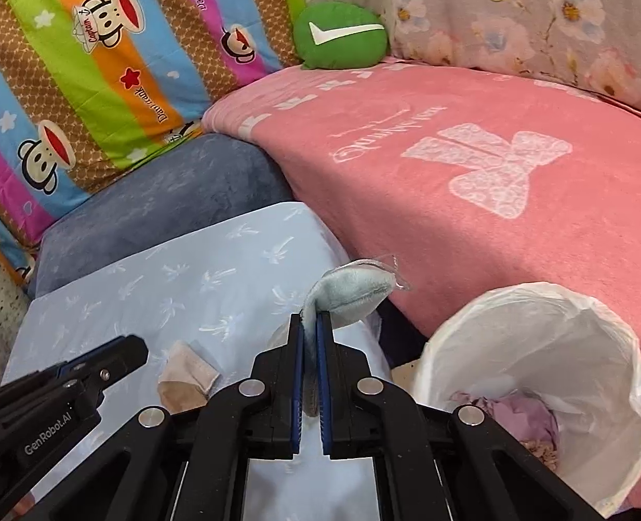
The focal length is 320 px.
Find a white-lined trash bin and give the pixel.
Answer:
(621, 346)

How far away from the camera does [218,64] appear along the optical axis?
2.949 ft

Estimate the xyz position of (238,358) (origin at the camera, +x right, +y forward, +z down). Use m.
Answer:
(-0.087, 0.328, 0.106)

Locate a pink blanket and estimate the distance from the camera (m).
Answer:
(543,169), 0.377 m

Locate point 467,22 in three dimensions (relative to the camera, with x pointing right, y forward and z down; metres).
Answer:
(0.449, 0.691, -0.703)

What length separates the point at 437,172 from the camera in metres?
0.413

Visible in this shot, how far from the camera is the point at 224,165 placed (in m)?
0.748

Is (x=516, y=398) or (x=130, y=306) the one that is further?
(x=130, y=306)

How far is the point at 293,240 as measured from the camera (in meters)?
0.454

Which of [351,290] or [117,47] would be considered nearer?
[351,290]

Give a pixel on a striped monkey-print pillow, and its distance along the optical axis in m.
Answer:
(91, 55), 0.606 m

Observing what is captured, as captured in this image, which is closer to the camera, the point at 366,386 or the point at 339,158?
the point at 366,386

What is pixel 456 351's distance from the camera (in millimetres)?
305

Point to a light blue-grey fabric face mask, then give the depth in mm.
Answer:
[350,290], 130 mm

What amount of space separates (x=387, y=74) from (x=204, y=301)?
2.806 ft

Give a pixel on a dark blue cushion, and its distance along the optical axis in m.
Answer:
(164, 205), 0.694 m

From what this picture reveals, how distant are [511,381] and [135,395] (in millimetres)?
490

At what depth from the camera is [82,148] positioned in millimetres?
744

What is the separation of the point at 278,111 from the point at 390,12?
61.4 cm

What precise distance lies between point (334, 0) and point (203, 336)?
4.194ft

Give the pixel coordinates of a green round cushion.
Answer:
[340,35]

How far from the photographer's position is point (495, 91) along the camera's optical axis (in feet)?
2.021

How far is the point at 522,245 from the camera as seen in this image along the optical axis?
0.988ft
